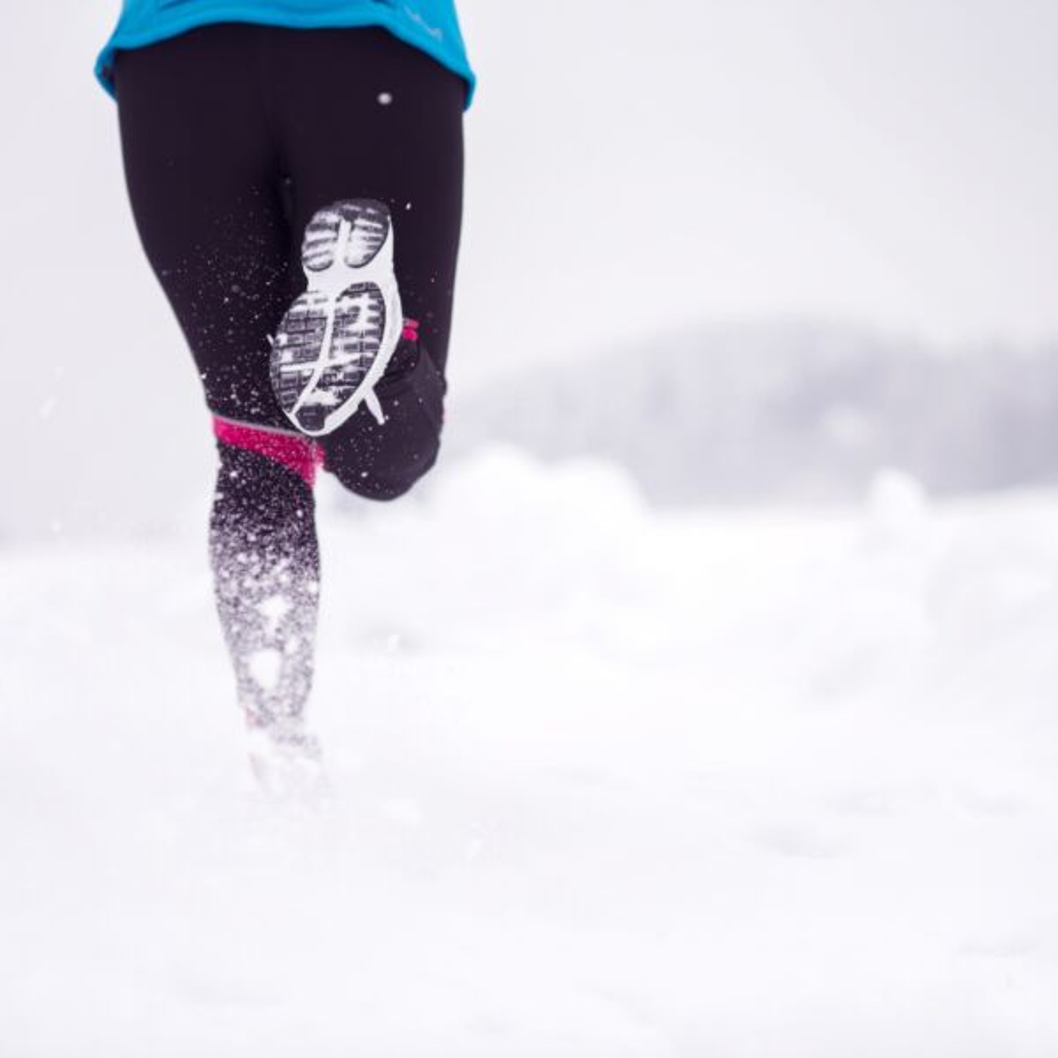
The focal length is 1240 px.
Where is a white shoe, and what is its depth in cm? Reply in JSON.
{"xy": [339, 318], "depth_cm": 127.9}
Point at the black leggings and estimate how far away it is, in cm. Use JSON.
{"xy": [244, 272], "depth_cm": 136.5}
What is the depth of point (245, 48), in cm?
131.8
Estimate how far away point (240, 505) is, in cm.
140.5
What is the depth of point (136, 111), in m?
1.385
